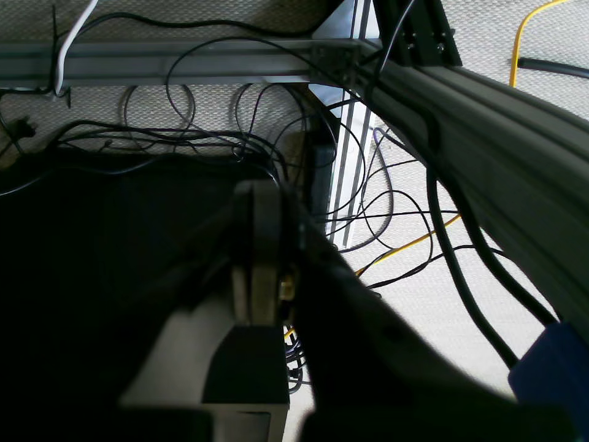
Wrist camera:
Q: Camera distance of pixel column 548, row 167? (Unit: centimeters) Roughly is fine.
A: Estimated at 18 centimeters.
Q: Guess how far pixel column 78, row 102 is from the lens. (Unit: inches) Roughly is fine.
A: It's 22 inches away.
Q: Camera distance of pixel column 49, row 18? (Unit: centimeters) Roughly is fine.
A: Pixel column 49, row 18 sits about 48 centimeters away.
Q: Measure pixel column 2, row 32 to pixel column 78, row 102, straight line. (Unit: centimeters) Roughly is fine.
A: Best guess: 14 centimeters.
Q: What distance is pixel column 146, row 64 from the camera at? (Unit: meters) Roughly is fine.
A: I'd say 0.51 meters.
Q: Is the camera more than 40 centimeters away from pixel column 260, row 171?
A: yes
